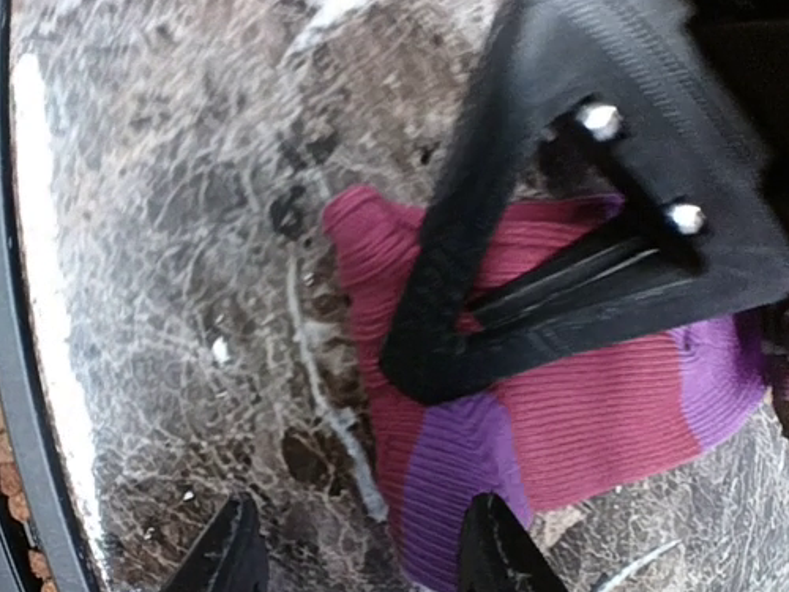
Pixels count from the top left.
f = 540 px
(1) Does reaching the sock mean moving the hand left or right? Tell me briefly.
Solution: Right, that's it.
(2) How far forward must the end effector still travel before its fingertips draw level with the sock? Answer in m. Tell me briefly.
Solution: Something like 0.04 meters.
